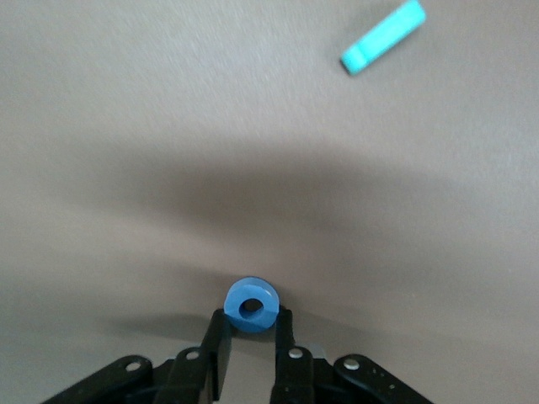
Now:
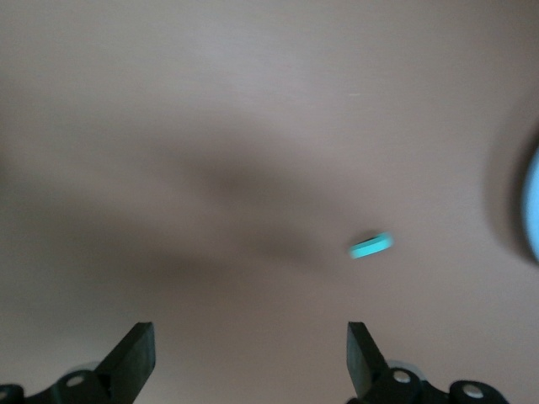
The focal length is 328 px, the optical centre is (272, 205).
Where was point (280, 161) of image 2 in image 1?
out of view
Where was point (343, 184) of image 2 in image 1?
out of view
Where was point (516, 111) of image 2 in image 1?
out of view
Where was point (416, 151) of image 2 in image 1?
out of view
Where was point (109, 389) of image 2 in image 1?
on the gripper
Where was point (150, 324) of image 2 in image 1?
on the gripper
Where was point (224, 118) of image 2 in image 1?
out of view
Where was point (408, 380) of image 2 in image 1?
on the gripper
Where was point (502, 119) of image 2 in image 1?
out of view
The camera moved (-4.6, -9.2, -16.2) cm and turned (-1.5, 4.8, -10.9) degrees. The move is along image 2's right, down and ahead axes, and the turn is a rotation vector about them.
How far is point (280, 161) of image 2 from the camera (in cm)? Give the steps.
In image 1: out of view, so can't triangulate
Depth by eye ≈ 26.8 cm
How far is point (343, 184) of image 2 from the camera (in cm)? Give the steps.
In image 1: out of view, so can't triangulate
Depth by eye ≈ 27.7 cm
